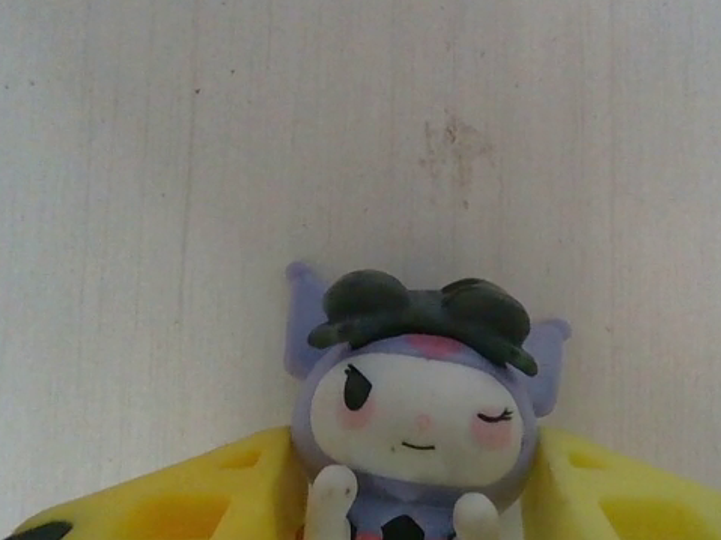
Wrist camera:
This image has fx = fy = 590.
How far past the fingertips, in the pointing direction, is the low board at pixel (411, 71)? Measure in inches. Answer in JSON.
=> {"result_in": 1.8}
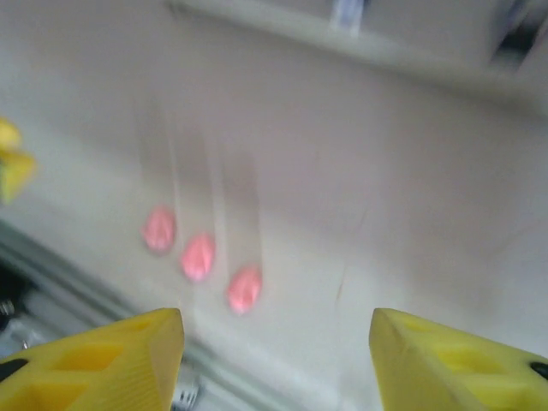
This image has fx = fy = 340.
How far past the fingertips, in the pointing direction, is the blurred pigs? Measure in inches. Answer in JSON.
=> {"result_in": 8.7}
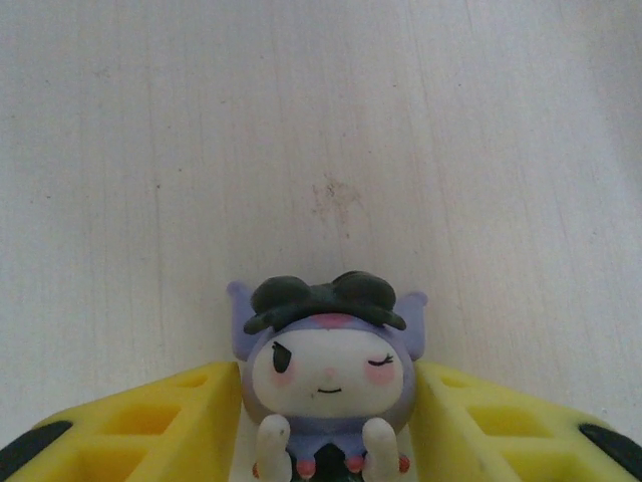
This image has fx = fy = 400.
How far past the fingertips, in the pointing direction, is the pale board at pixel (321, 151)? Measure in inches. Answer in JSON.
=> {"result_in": 1.6}
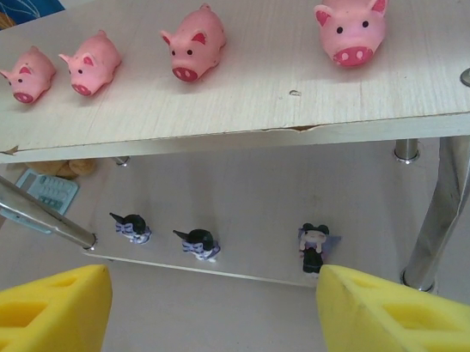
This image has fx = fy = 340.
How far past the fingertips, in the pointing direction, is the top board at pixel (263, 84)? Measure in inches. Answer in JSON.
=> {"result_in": 4.7}
